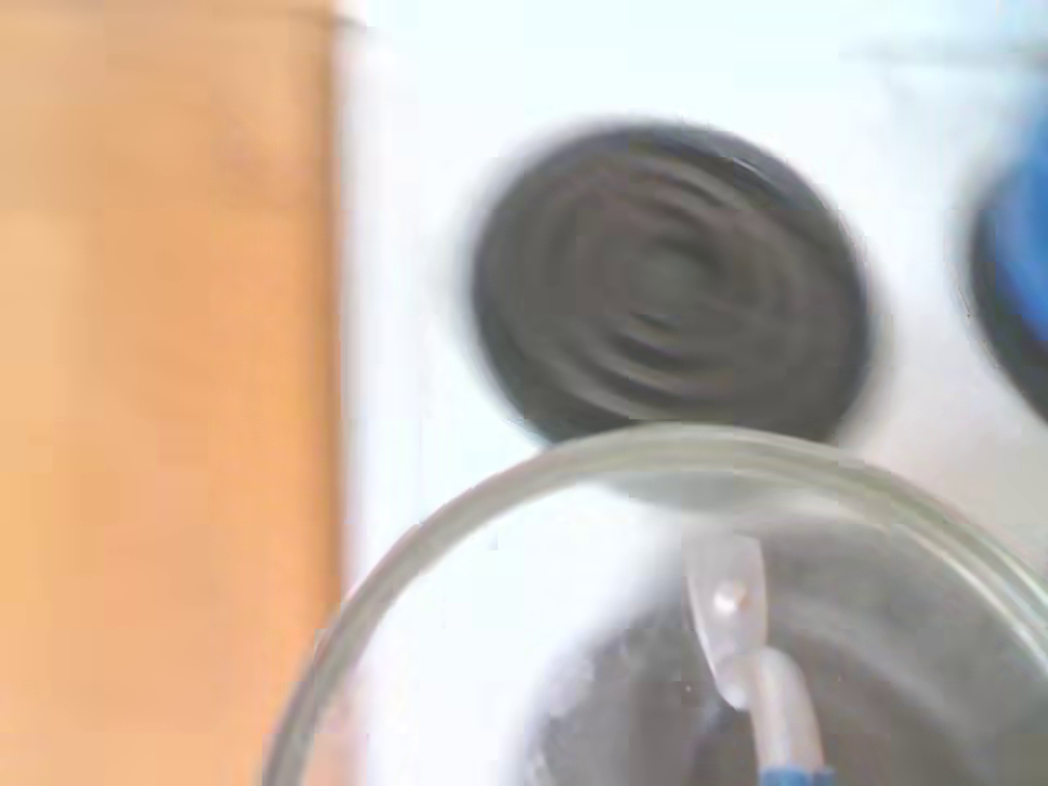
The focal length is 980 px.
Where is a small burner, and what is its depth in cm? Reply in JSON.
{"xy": [664, 277], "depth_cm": 38.1}
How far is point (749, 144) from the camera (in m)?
0.415
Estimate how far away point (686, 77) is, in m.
0.440
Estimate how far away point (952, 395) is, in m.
0.387
